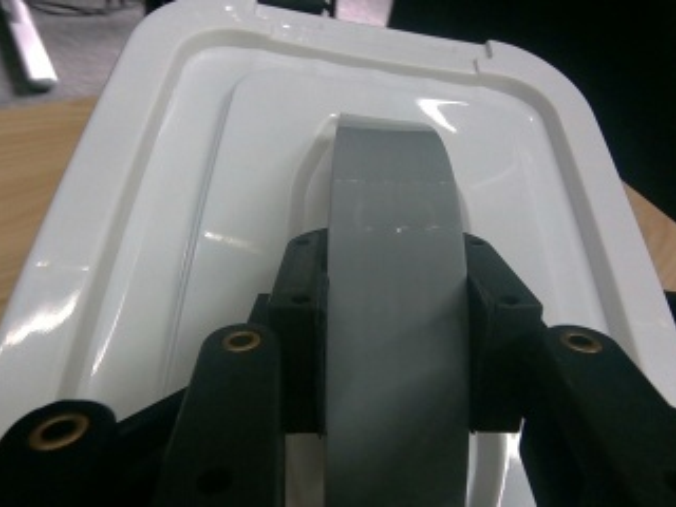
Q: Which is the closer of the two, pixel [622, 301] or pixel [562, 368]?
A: Pixel [562, 368].
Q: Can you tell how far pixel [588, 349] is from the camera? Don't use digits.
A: Seven centimetres.
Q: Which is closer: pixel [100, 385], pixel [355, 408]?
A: Pixel [355, 408].
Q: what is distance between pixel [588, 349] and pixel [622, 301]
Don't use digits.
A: Ten centimetres.
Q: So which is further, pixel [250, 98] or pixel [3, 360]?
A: Pixel [250, 98].
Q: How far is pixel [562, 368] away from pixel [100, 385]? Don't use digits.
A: Ten centimetres.
